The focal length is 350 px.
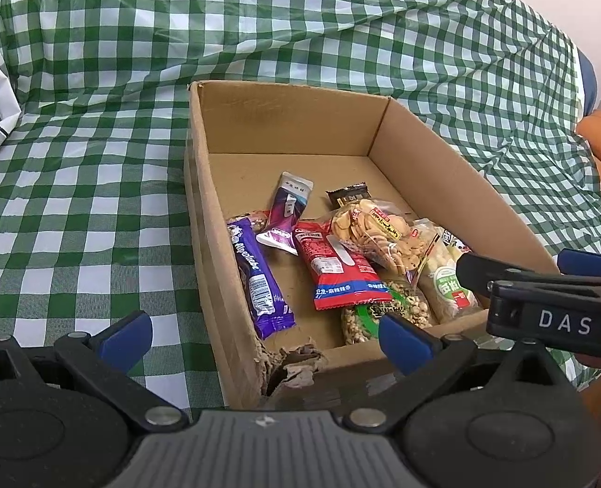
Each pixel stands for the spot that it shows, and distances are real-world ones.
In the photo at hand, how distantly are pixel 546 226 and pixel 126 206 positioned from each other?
2.470ft

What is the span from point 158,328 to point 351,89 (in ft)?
1.856

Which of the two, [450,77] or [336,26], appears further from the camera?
[450,77]

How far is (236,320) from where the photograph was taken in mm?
172

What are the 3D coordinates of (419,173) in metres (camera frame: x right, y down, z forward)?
(0.156, -0.090, 0.429)

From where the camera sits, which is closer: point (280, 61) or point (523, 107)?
point (280, 61)

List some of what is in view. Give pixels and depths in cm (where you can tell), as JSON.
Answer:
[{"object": "open cardboard box", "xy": [201, 208]}, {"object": "red packet", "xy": [333, 268], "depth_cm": 29.2}, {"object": "purple chocolate bar", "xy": [260, 278], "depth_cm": 27.5}]

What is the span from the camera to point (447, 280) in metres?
0.318

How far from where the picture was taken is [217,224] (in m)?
0.210

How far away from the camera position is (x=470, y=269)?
0.173 meters

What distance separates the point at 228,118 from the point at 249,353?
32.9cm

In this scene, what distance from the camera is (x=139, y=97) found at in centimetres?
51.7

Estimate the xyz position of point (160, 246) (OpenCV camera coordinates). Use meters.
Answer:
(-0.147, 0.004, 0.345)

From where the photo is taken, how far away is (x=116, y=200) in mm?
370

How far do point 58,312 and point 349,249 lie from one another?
0.906 feet

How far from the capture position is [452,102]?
28.93 inches

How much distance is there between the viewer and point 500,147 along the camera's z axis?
797 millimetres

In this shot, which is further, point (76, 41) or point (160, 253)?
point (76, 41)
